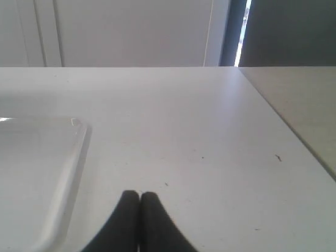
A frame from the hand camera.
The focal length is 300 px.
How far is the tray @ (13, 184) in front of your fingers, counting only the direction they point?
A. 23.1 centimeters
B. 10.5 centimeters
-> A
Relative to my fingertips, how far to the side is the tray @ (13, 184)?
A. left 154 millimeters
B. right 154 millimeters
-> A
